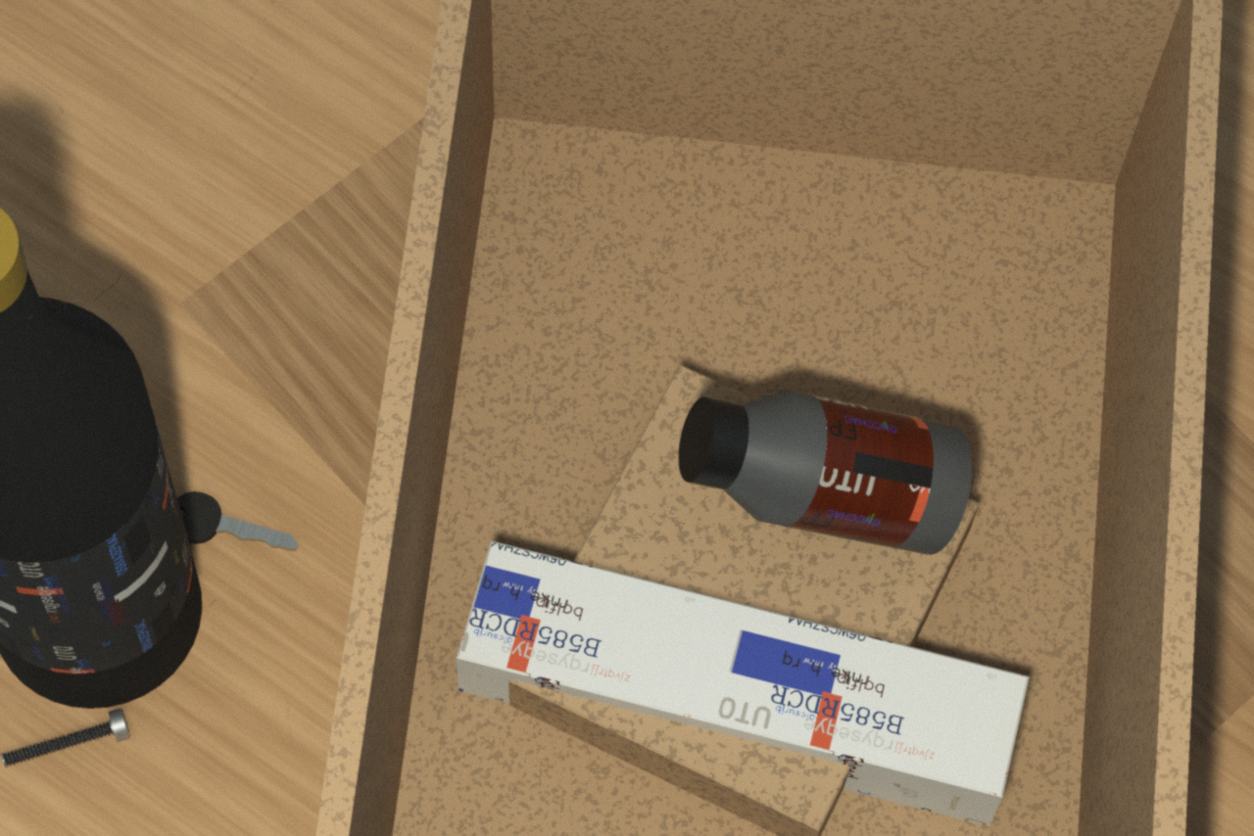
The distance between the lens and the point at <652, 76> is 122.9 centimeters.
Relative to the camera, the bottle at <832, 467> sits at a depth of 112.2 centimeters.
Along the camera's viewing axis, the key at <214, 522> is 120.4 centimeters out.
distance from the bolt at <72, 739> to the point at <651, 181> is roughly 30.6 centimeters
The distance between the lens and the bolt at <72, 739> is 116.7 centimeters.
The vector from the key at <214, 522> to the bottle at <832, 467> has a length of 23.6 centimeters.
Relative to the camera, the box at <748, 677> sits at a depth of 114.7 centimeters.
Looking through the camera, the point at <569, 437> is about 122.1 centimeters away.
